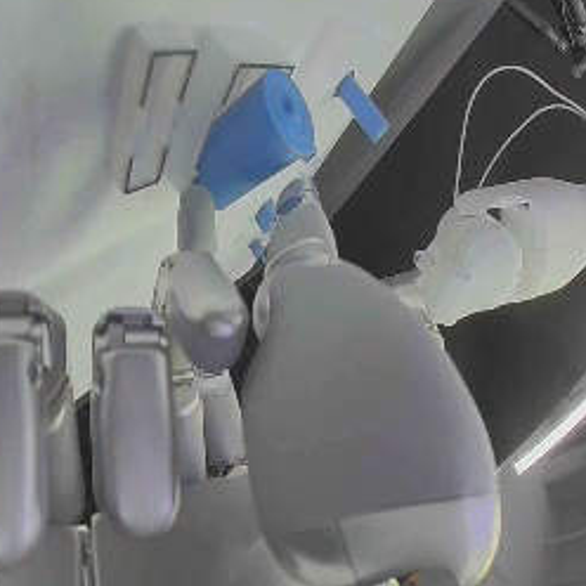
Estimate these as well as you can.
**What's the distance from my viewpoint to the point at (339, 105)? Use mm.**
248

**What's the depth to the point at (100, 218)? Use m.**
0.129

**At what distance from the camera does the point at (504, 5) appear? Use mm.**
473

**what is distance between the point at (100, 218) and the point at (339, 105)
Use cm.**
20.0

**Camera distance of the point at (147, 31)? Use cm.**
8.1

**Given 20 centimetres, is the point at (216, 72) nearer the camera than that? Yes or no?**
yes

